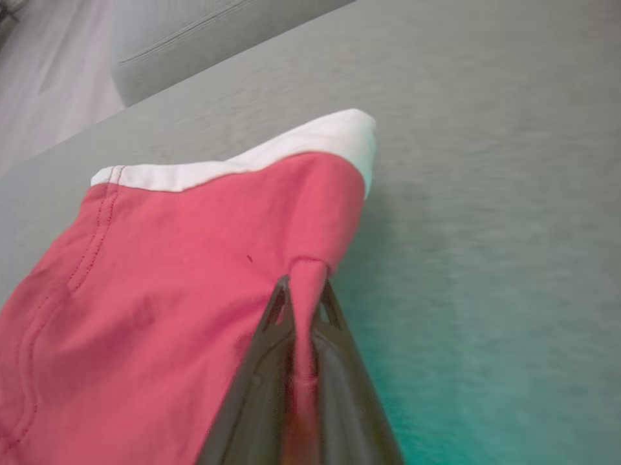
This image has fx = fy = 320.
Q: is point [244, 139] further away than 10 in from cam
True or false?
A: false
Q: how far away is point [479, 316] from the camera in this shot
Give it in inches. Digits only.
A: 4.4
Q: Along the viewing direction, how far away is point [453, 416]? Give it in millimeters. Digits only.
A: 102
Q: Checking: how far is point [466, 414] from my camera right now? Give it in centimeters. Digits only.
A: 10.2
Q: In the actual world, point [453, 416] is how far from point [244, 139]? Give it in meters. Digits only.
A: 0.176
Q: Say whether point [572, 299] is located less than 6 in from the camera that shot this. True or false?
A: true
